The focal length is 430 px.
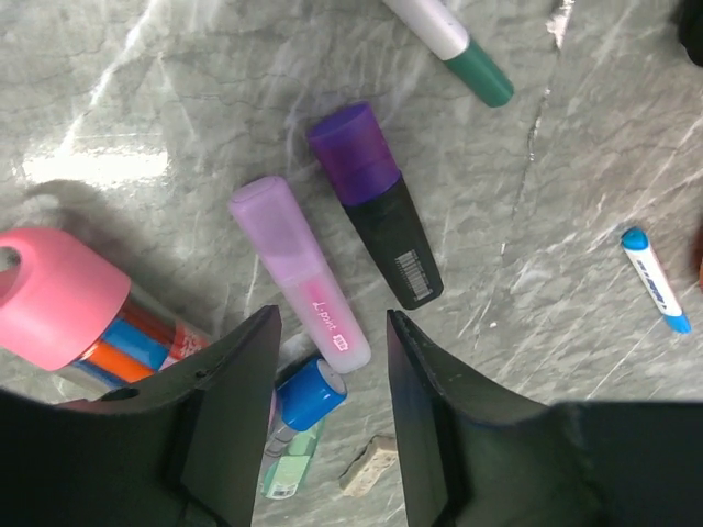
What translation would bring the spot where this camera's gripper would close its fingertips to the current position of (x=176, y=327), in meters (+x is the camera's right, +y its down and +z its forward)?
(-0.060, 0.006, 0.014)

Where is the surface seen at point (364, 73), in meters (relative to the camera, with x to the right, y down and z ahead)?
(0.005, -0.071, 0.158)

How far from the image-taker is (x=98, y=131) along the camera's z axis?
14.6 cm

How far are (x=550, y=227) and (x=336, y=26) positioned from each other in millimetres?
150

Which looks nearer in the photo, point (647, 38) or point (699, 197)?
point (647, 38)

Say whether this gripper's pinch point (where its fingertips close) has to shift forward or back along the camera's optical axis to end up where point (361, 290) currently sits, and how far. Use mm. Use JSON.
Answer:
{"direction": "forward", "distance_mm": 68}

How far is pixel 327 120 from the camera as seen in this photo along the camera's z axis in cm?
15.8

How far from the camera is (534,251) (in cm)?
23.3

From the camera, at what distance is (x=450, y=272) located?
0.226m

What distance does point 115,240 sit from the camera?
170 millimetres

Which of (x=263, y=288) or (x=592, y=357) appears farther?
(x=592, y=357)

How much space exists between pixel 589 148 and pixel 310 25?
14.3cm

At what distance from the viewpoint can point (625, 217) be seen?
0.237 metres

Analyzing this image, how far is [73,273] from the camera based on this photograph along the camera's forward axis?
0.138 metres

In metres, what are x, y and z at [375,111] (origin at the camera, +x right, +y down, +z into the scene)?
(0.010, -0.060, 0.167)

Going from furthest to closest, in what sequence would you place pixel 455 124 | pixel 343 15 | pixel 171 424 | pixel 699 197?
pixel 699 197
pixel 455 124
pixel 343 15
pixel 171 424

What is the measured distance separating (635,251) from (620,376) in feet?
0.465

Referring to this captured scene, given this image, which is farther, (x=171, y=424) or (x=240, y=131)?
(x=240, y=131)

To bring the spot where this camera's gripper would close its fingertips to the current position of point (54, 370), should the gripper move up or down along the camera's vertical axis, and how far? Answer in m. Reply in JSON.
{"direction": "down", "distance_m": 0.018}

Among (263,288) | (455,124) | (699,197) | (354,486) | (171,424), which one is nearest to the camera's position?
(171,424)

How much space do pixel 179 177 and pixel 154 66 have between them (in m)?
0.039

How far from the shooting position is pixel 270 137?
0.163 m

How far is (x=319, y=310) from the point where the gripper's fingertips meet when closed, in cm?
4.7

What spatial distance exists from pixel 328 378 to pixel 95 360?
0.362ft

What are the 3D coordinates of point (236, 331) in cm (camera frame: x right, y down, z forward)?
(-3.1, 1.8, 11.6)

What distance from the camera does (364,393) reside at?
0.868ft

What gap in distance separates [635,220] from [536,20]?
0.447ft
